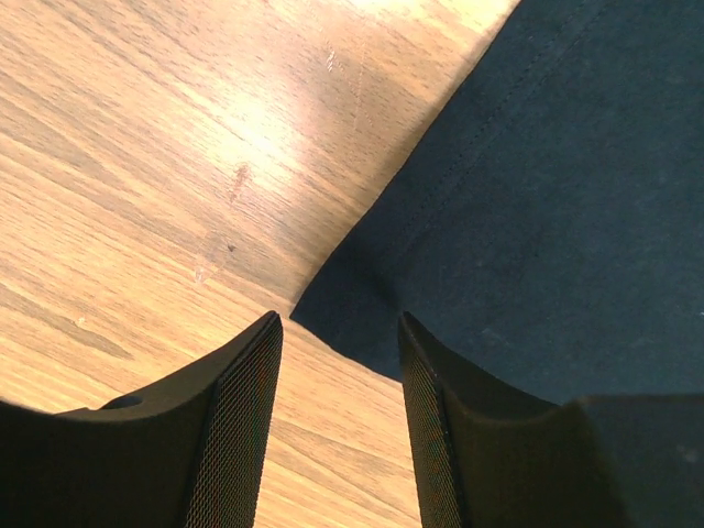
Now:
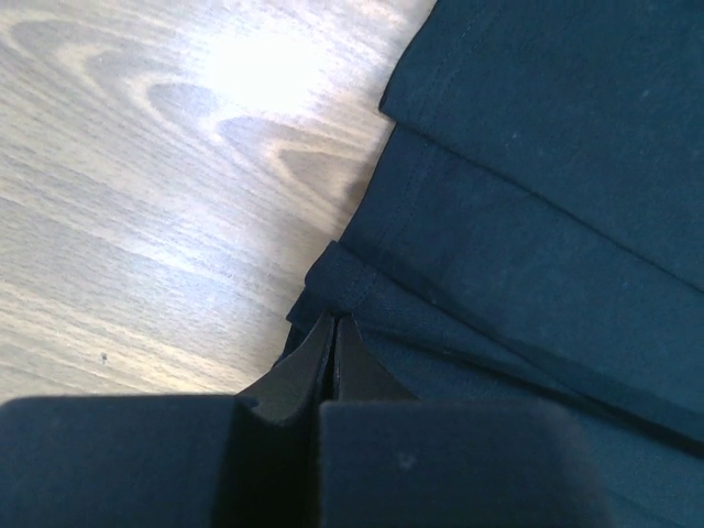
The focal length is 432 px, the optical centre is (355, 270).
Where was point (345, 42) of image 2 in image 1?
out of view
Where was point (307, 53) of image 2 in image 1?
out of view
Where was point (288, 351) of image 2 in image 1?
on the gripper
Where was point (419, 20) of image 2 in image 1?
out of view
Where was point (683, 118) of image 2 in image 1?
out of view
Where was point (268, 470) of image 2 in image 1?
on the gripper
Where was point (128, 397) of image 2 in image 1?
on the gripper
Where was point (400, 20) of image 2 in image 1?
out of view
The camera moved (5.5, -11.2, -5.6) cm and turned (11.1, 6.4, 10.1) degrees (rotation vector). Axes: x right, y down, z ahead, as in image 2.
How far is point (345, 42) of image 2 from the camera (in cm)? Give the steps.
Same point in image 1: out of view, so can't triangulate
Depth by eye ≈ 15.0 cm
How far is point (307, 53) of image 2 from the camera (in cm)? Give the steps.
Same point in image 1: out of view, so can't triangulate
Depth by eye ≈ 15.0 cm
